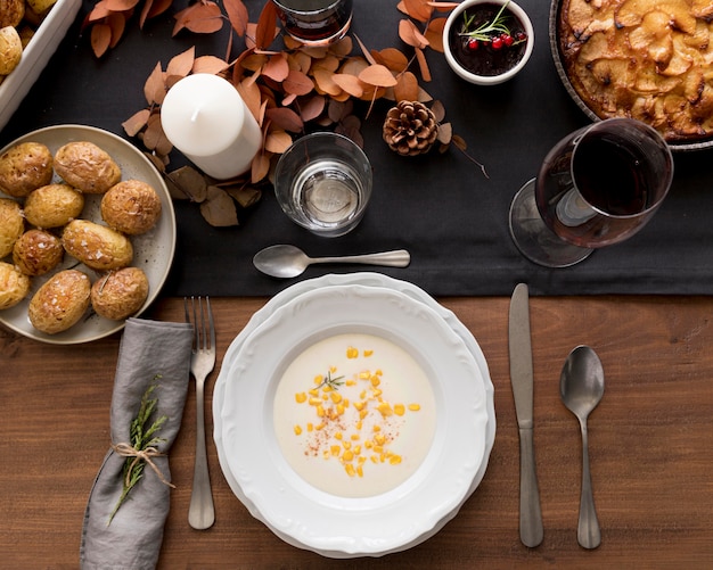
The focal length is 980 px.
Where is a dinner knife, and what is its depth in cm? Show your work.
Location: (525, 415)
Opposite edges: (518, 286), (532, 545)
Apparent size = sqrt((532 - 518)^2 + (545 - 286)^2) = 259 px
True size: about 22.8 cm
Distance = focal length * true size / apparent size = 980 * 22.8 / 259 = 86.3 cm
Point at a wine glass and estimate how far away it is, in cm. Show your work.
Location: (591, 191)
Opposite edges: (518, 248), (661, 137)
Apparent size = sqrt((661 - 518)^2 + (248 - 137)^2) = 181 px
True size: about 14.4 cm
Distance = focal length * true size / apparent size = 980 * 14.4 / 181 = 78.0 cm
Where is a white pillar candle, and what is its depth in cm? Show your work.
Location: (211, 125)
Opposite edges: (177, 83), (246, 170)
Apparent size = sqrt((246 - 177)^2 + (170 - 83)^2) = 111 px
True size: about 9.1 cm
Distance = focal length * true size / apparent size = 980 * 9.1 / 111 = 80.3 cm
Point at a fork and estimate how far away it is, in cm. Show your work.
Location: (199, 372)
Opposite edges: (199, 297), (202, 529)
Apparent size = sqrt((202 - 199)^2 + (529 - 297)^2) = 232 px
True size: about 20.6 cm
Distance = focal length * true size / apparent size = 980 * 20.6 / 232 = 87.0 cm
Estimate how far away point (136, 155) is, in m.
0.869
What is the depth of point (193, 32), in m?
0.898
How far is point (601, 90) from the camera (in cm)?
83.1
